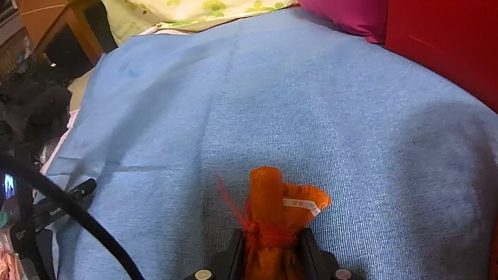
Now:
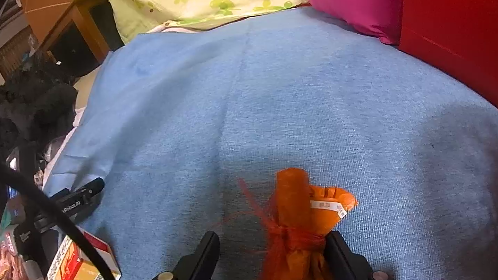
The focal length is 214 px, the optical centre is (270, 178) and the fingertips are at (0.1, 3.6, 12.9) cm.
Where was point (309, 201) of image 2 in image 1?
[282, 199]
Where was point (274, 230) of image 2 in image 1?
[247, 228]
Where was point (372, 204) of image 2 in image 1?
[347, 202]
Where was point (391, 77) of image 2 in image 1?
[375, 76]
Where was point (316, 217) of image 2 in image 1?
[289, 215]
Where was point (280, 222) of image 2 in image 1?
[252, 220]
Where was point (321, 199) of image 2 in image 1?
[295, 197]
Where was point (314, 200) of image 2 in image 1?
[288, 197]
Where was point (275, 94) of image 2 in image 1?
[258, 95]
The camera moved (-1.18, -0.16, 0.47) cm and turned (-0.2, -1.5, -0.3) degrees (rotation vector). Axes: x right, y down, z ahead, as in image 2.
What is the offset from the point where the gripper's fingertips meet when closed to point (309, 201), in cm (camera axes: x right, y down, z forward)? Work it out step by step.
Match in image 1: (282, 199)
Lens distortion: small
Without the rotation = (282, 199) rotated by (0.2, 1.5, 0.3) degrees = (288, 198)
Disparity in x = 288 - 309 = -21 px
Pixels from centre = 288 - 270 = 18 px
Depth = (focal length × move right - pixels from centre × move ahead) / disparity = (214 × (-1.18) - 18 × 0.47) / (-21) = (-252.52 - 8.46) / (-21) = -260.98 / (-21) = 12.4 cm
Right of the camera = (x - centre x) × depth / focal length = (309 - 270) × 12.4 / 214 = 2.3 cm
Down from the camera = (y - centre y) × depth / focal length = (201 - 178) × 12.4 / 214 = 1.3 cm
From the fingertips = (right, down, depth) - fingertips = (2.3, 1.3, 12.4) - (0.1, 3.6, 12.9) = (2.2, -2.3, -0.5) cm
Between the fingers? no
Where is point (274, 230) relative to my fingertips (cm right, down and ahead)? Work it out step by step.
Match in image 1: (247, 228)
Lens distortion: small
Without the rotation = (247, 228) rotated by (0.2, 1.5, 0.3) degrees = (252, 227)
Disparity in x = 252 - 274 = -22 px
Pixels from centre = 252 - 270 = -18 px
Depth = (focal length × move right - pixels from centre × move ahead) / disparity = (214 × (-1.18) - (-18) × 0.47) / (-22) = (-252.52 - (-8.46)) / (-22) = -244.06 / (-22) = 11.1 cm
Right of the camera = (x - centre x) × depth / focal length = (274 - 270) × 11.1 / 214 = 0.2 cm
Down from the camera = (y - centre y) × depth / focal length = (230 - 178) × 11.1 / 214 = 2.7 cm
From the fingertips = (right, down, depth) - fingertips = (0.2, 2.7, 11.1) - (0.1, 3.6, 12.9) = (0.1, -0.9, -1.8) cm
Between the fingers? maybe
